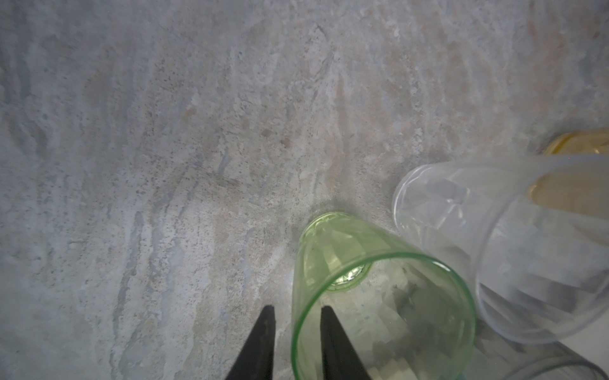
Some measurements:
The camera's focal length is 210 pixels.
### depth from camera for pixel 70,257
Its depth is about 0.138 metres.

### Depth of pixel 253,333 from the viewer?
Roughly 0.077 metres.

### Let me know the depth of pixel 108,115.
I'd estimate 0.124 metres.

